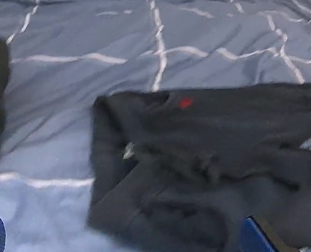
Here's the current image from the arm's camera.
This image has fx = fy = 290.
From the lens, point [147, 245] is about 9in away.
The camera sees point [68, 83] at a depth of 17in.
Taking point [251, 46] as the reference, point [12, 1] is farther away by 4in.
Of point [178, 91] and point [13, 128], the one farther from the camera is point [178, 91].
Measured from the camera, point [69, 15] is 26in away.
